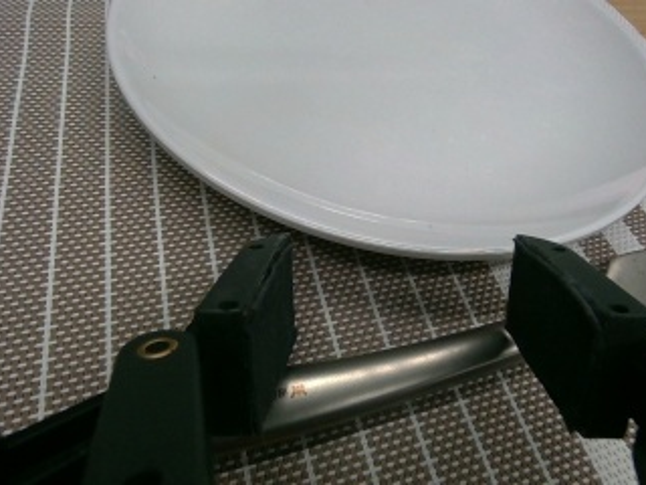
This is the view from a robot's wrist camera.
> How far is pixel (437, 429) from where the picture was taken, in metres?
approx. 0.099 metres
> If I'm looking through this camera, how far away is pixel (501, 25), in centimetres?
approx. 19.3 centimetres
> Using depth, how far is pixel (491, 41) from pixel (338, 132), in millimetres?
approx. 95 millimetres
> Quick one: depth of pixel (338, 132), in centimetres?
approx. 14.5 centimetres
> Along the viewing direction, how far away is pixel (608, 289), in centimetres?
approx. 6.7 centimetres
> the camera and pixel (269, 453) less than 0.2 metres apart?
yes
